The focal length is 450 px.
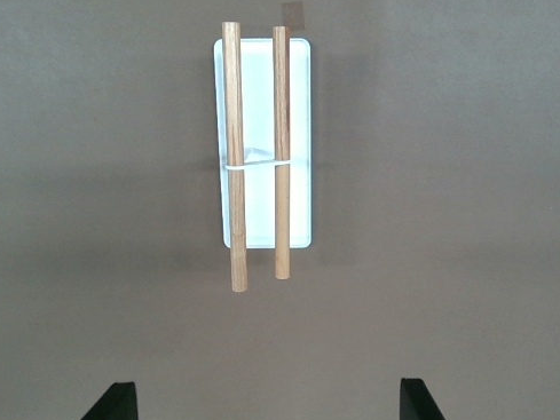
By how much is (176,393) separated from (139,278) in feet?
0.56

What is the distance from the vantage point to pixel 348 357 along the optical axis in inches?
23.06

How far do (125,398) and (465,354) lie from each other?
1.802 feet

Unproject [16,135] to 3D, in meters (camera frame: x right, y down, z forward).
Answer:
(-0.304, -0.086, 0.525)

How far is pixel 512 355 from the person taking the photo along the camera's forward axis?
1.902ft

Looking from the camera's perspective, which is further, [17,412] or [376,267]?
[17,412]

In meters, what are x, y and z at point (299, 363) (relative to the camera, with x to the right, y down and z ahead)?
(0.026, 0.206, 0.589)

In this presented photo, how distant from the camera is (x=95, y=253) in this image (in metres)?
0.56

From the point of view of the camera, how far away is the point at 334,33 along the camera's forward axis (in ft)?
1.61

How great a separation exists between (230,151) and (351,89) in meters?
0.19

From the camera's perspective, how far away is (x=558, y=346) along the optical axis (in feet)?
1.89

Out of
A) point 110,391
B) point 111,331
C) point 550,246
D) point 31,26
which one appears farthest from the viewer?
point 111,331

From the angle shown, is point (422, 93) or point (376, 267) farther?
point (376, 267)

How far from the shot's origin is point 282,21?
19.20 inches

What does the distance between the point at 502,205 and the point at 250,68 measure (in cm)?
34.1

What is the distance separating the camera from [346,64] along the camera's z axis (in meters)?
0.50

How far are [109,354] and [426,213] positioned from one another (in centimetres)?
45.0

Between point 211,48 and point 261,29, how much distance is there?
6.0 cm

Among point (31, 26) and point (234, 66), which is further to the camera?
point (31, 26)

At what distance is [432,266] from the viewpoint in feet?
1.81

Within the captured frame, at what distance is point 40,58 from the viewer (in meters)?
0.50

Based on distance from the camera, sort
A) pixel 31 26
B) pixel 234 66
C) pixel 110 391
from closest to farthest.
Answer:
pixel 110 391
pixel 234 66
pixel 31 26

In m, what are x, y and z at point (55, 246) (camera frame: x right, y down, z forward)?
(-0.277, 0.046, 0.557)
